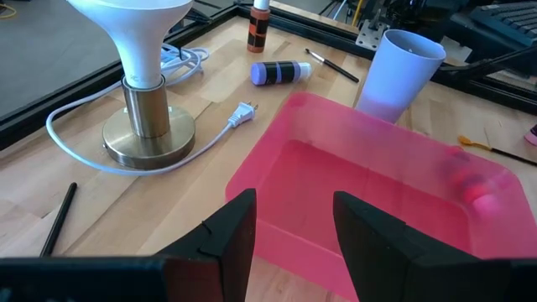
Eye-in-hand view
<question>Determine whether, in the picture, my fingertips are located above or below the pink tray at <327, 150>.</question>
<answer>In the picture, the fingertips are below the pink tray at <327, 150>.</answer>
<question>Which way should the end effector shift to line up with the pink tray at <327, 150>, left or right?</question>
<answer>From what I can see, right.</answer>
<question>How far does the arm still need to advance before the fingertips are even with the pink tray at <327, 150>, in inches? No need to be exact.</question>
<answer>9 inches or so.</answer>
